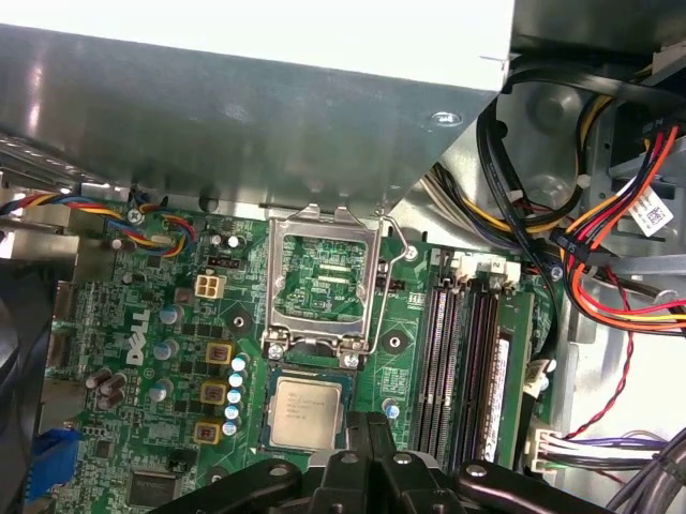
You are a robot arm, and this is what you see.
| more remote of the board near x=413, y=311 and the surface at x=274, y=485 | board near x=413, y=311 |
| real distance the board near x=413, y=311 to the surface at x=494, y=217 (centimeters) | 6 |
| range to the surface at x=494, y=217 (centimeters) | 20 |
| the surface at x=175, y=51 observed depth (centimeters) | 7 |
